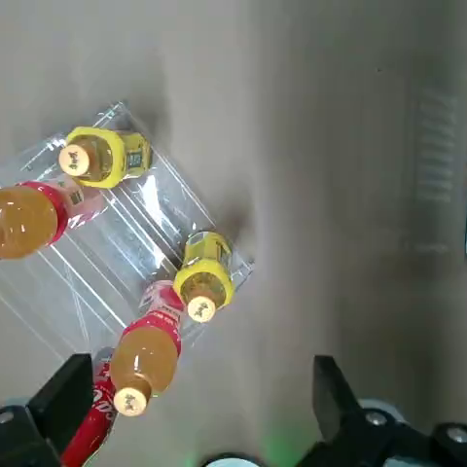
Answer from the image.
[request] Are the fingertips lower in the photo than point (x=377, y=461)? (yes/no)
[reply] No.
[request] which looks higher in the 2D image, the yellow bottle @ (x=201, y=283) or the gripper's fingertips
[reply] The yellow bottle @ (x=201, y=283).
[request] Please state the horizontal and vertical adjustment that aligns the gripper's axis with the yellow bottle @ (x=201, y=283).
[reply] Left: 2.1 centimetres and down: 3.0 centimetres.
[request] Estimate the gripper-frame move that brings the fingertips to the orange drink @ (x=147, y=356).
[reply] Left: 7.0 centimetres, down: 8.7 centimetres and forward: 19.3 centimetres.
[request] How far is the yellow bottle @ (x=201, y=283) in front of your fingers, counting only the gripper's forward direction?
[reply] 25.0 centimetres.
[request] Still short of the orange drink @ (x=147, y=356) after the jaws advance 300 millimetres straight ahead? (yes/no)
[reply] No.
